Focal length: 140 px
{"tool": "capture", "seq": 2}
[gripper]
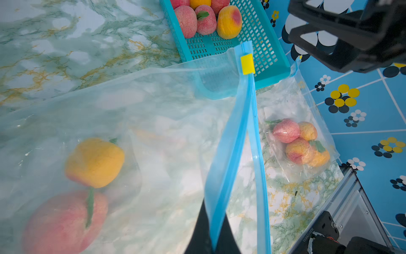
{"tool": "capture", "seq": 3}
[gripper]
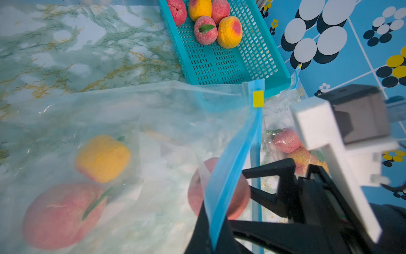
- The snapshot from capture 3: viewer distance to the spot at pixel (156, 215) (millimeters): 265
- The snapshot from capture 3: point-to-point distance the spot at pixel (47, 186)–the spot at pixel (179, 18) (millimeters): 402
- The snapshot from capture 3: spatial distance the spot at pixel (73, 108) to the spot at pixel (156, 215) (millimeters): 238
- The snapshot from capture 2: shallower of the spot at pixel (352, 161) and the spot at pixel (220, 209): spot at pixel (220, 209)
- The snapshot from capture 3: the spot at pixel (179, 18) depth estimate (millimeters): 357
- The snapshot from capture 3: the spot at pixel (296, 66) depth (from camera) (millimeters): 568
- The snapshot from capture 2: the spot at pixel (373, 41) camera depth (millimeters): 114
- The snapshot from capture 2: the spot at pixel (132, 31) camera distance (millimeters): 337
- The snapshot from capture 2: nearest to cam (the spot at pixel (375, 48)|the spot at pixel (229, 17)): spot at pixel (375, 48)
